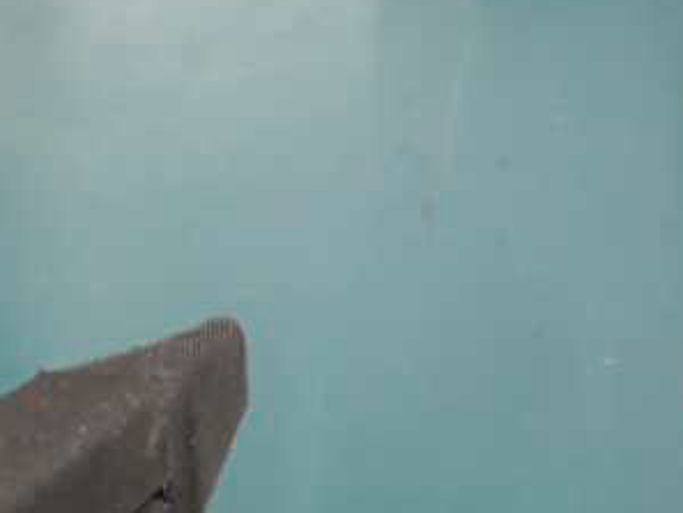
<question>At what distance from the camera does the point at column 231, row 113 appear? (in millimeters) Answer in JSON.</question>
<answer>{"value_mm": 284}</answer>
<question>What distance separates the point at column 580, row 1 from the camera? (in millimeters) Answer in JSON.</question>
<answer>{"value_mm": 291}</answer>
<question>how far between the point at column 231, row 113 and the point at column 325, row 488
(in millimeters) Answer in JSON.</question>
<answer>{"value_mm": 78}</answer>
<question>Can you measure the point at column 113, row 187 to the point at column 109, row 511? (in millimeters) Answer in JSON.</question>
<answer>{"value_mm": 158}</answer>
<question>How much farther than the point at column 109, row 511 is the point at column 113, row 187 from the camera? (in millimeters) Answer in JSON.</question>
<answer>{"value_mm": 152}</answer>
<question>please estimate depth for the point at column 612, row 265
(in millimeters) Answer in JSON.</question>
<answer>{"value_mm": 263}</answer>
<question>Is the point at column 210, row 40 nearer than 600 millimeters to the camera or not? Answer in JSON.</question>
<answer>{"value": true}</answer>
